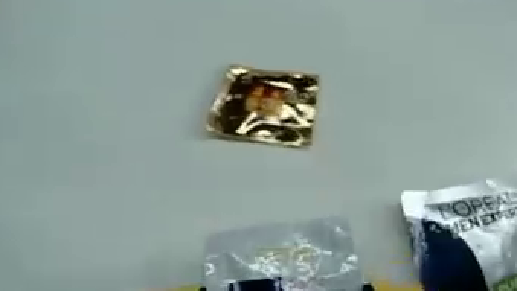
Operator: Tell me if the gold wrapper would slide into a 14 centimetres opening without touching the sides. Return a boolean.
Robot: true
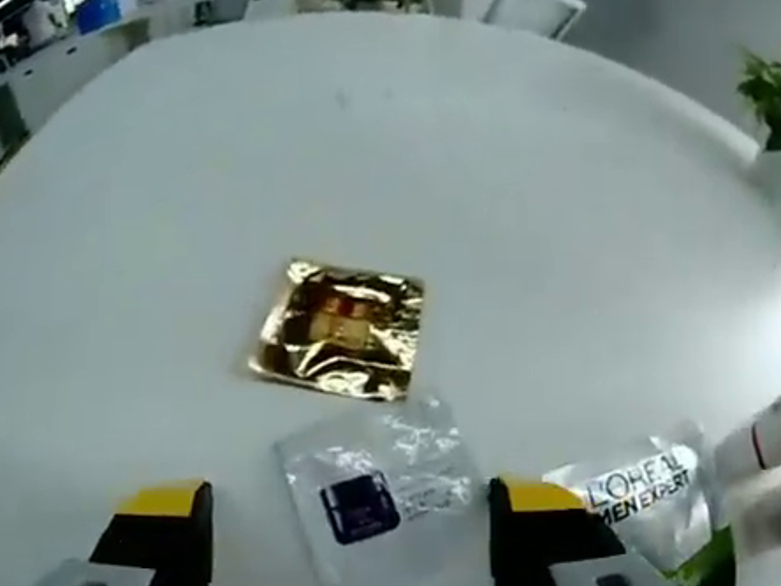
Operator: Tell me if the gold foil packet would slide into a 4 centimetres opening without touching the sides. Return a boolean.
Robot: false
